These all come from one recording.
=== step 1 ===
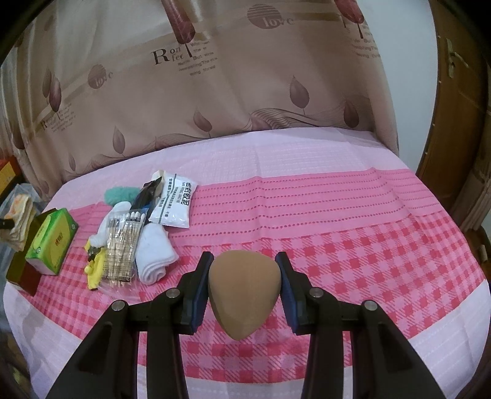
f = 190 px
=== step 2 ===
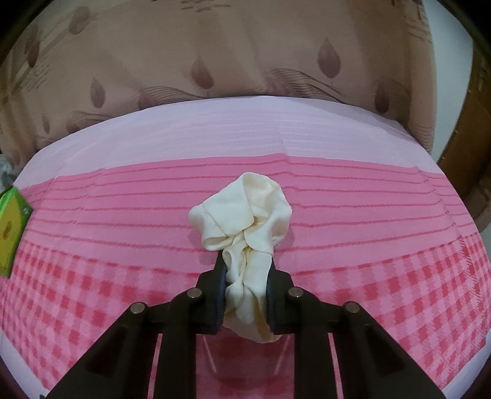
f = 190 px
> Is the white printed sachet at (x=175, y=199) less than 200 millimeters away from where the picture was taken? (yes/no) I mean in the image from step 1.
No
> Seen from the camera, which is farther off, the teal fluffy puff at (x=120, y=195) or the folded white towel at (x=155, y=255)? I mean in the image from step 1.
I think the teal fluffy puff.
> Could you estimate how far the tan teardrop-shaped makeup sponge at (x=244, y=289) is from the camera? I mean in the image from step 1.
Maybe 93 millimeters.
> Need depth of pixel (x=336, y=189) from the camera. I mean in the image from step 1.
Pixel (x=336, y=189) sits about 270 millimeters away.
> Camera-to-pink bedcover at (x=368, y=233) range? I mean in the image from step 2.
I'd estimate 131 millimeters.
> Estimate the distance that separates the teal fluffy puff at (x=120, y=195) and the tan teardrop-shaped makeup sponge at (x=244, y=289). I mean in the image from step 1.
Around 279 millimeters, point to point.
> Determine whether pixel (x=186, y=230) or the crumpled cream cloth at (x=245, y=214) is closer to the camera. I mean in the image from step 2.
The crumpled cream cloth at (x=245, y=214).
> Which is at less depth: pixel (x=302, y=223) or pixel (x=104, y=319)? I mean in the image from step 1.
Pixel (x=104, y=319), by the look of it.
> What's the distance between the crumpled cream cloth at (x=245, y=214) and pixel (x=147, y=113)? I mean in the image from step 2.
Roughly 335 millimeters.
